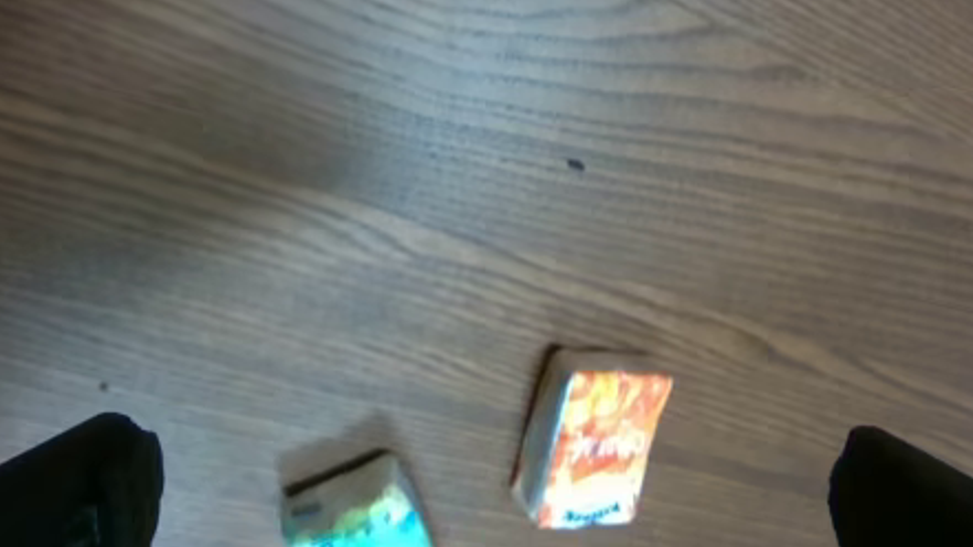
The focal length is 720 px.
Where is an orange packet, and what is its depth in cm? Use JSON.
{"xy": [601, 400], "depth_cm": 30.4}
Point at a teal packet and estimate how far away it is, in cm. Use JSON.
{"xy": [356, 526], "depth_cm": 27.9}
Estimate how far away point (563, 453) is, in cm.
30.2
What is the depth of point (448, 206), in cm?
29.1
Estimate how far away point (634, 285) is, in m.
0.33
